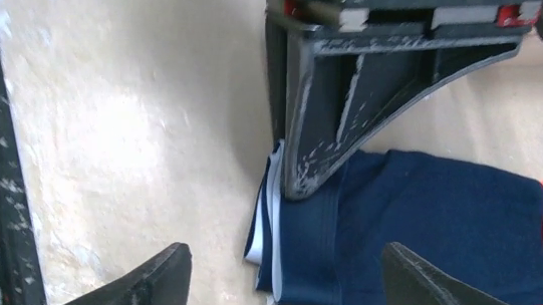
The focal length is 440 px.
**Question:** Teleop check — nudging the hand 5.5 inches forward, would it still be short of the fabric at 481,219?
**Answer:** No

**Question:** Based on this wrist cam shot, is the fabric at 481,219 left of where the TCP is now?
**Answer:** No

